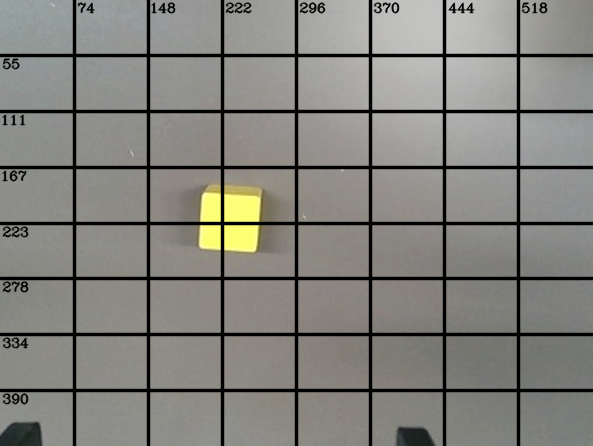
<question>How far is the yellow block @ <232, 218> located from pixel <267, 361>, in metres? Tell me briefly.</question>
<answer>Straight line: 0.17 m.</answer>
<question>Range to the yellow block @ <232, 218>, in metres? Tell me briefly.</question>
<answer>Roughly 0.51 m.</answer>
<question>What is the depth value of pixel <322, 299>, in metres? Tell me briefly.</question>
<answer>Pixel <322, 299> sits about 0.58 m away.</answer>
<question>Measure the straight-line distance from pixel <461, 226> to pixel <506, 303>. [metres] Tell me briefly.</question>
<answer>They're about 0.09 m apart.</answer>
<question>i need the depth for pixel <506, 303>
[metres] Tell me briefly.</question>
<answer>Roughly 0.59 m from the viewpoint.</answer>
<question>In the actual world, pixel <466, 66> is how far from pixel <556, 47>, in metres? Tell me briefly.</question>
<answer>~0.08 m</answer>
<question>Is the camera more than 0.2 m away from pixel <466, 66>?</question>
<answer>Yes</answer>
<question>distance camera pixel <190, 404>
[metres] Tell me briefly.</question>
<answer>I'd estimate 0.60 m.</answer>
